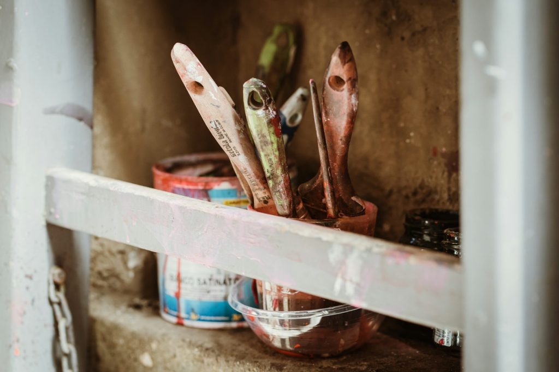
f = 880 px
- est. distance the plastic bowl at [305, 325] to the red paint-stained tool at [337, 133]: 172 mm
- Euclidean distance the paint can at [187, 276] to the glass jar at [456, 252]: 275 mm
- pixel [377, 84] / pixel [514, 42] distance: 359 mm
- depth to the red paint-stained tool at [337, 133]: 725 mm
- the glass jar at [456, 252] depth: 768 mm
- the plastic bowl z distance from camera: 765 mm
